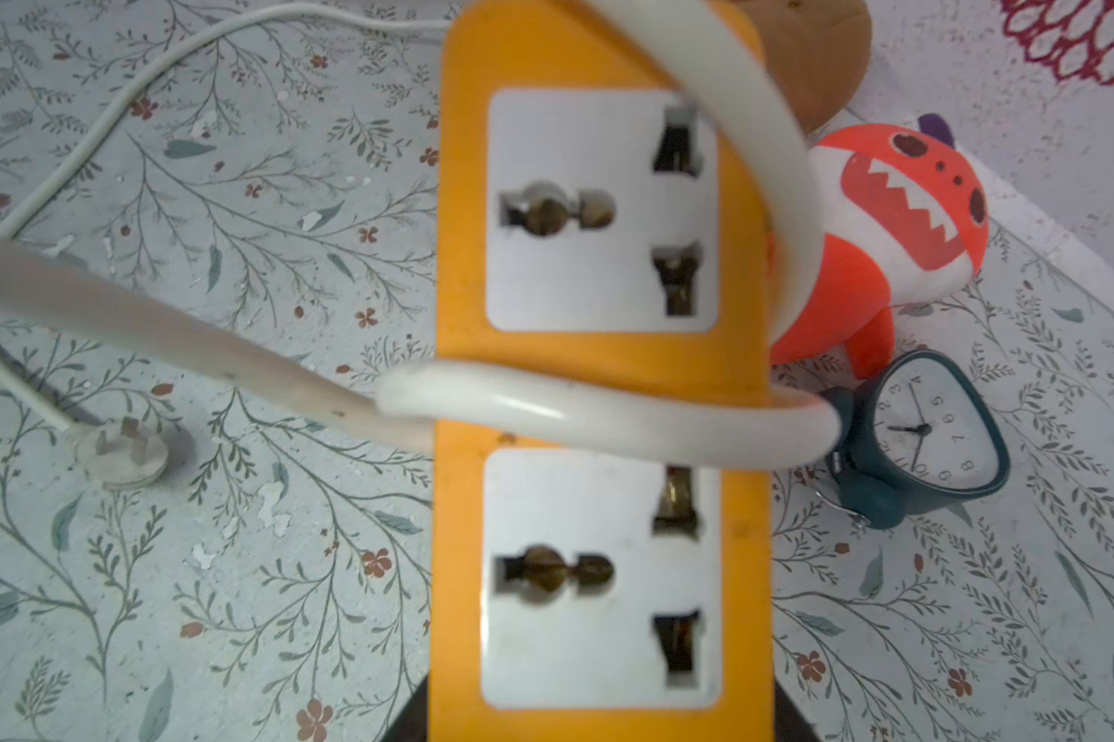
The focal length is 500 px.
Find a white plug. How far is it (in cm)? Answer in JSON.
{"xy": [121, 455], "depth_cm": 25.7}
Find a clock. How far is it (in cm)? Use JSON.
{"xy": [919, 455], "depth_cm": 29.4}
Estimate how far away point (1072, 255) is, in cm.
43.2
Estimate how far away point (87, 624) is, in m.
0.25
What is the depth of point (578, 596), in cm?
7.6
